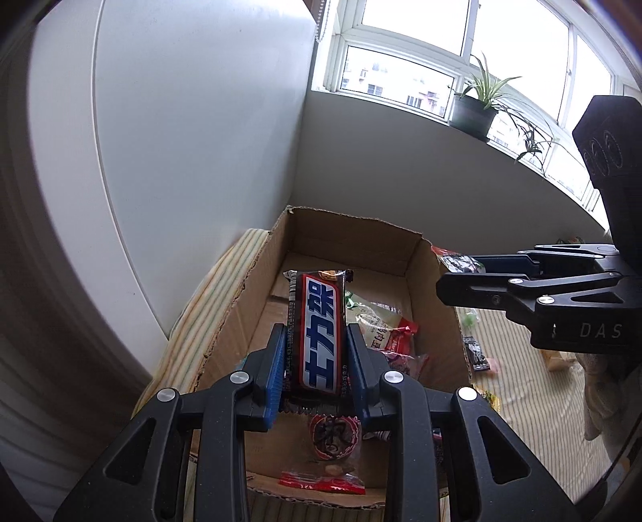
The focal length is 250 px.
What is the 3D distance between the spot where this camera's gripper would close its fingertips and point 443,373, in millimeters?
117

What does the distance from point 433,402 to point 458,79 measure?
1605 millimetres

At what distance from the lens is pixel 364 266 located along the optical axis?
0.30 m

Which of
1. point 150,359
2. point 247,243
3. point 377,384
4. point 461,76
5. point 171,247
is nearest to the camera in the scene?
point 377,384

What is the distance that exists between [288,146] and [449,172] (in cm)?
47.3

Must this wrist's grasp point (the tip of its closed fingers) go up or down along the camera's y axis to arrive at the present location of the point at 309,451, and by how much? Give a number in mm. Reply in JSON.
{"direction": "down", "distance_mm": 95}

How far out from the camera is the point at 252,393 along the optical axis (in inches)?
2.89

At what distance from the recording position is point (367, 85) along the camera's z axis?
1.10 m

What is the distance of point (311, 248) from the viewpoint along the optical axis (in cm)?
29.6

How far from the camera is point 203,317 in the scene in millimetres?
208

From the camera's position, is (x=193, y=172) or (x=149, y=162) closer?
(x=149, y=162)

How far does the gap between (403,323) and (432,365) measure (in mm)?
59

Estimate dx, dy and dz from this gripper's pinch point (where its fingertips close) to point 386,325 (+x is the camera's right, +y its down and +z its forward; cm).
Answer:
(6.6, 2.1, 9.1)

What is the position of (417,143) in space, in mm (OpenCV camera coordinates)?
(281, -344, 588)

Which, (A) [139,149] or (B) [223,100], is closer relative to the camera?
(A) [139,149]

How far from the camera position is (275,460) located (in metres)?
0.13

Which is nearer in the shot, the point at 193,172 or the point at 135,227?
the point at 135,227

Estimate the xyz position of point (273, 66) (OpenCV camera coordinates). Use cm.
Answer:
(-6.3, -29.3, 27.2)

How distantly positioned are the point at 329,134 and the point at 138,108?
1.979 ft

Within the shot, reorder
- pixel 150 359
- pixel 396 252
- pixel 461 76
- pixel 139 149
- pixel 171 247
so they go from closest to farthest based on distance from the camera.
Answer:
1. pixel 139 149
2. pixel 150 359
3. pixel 171 247
4. pixel 396 252
5. pixel 461 76

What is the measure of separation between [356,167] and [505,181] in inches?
19.93

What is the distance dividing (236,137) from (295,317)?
0.754 ft

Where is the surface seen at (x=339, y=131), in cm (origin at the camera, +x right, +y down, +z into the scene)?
(6.3, -36.8, 60.1)

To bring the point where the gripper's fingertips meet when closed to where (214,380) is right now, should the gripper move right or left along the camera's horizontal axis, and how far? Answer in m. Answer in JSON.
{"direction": "left", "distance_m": 0.062}

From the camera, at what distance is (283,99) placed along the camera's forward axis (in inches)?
14.80

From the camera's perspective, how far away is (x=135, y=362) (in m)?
0.12

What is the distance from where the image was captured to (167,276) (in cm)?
17.1
